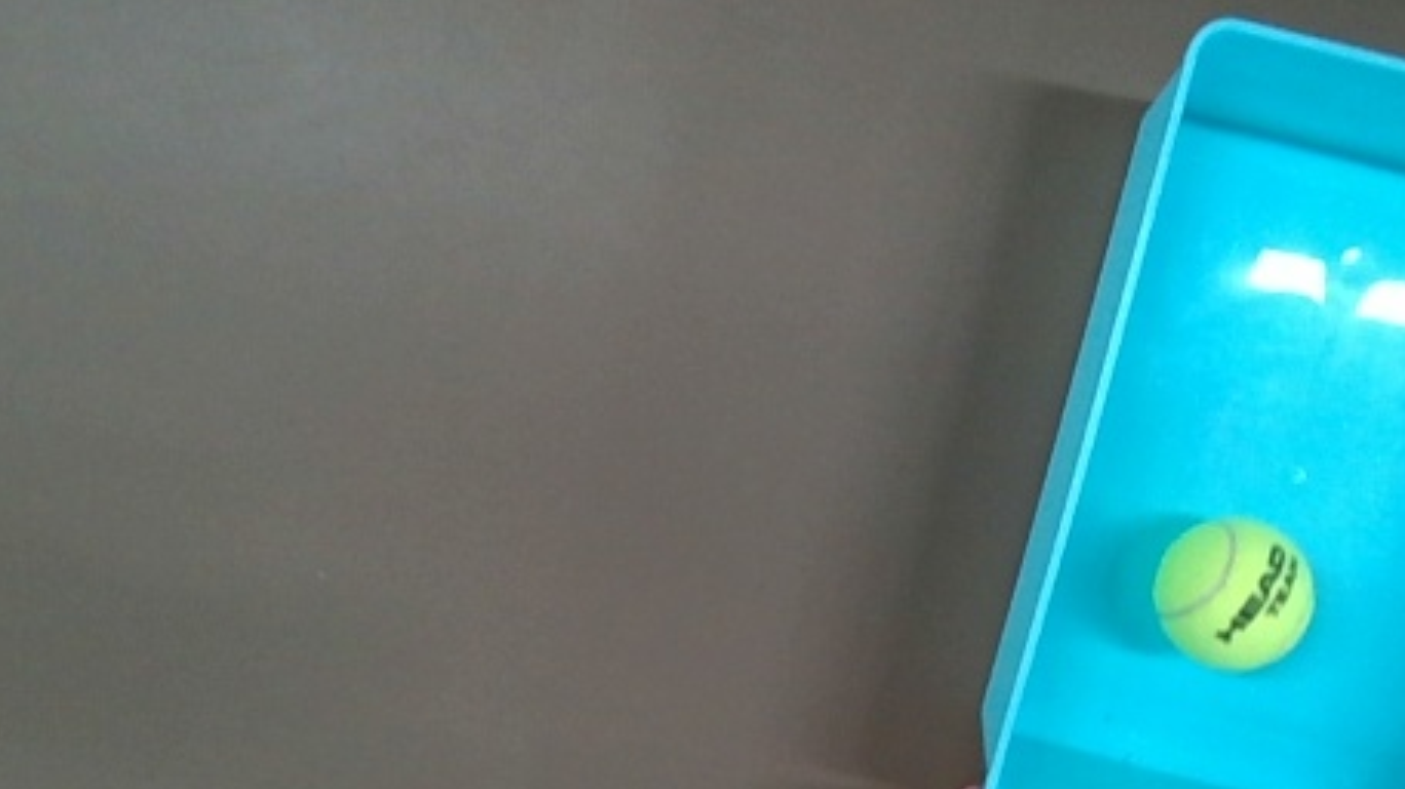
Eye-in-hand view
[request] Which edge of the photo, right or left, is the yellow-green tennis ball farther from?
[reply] left
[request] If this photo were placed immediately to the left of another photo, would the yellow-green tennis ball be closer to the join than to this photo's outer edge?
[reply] yes
